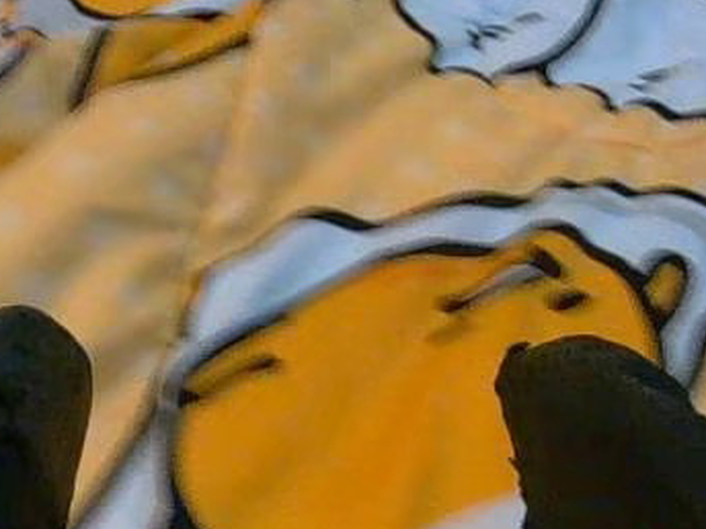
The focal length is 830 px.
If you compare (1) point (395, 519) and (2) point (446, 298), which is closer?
(1) point (395, 519)

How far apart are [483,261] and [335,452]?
0.085 m

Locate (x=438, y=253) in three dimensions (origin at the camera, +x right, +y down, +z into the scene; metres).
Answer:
(0.026, -0.003, 0.274)

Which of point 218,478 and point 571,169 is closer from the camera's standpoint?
point 218,478

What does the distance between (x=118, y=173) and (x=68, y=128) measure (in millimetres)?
31

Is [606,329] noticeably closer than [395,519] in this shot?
No

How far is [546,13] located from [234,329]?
239 millimetres

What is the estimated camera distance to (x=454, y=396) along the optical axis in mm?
234

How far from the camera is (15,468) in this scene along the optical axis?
69 millimetres

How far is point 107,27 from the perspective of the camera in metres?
0.313

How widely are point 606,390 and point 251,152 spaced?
0.218 meters

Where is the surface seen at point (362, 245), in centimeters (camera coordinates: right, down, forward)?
(0.2, -0.6, 27.5)

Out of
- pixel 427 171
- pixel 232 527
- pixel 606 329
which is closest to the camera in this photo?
pixel 232 527

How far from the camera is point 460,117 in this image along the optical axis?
33.5cm

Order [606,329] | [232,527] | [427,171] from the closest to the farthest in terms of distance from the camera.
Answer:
[232,527] → [606,329] → [427,171]

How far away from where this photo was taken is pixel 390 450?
22.3 centimetres

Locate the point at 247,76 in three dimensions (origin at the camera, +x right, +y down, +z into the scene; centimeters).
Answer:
(-3.9, -6.9, 30.6)

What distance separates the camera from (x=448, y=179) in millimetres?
304

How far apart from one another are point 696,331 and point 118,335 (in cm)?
16.7

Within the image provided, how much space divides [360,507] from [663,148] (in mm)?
189

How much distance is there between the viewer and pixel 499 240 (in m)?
0.280

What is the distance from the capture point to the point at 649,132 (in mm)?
333

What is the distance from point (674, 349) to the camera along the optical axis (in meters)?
0.251
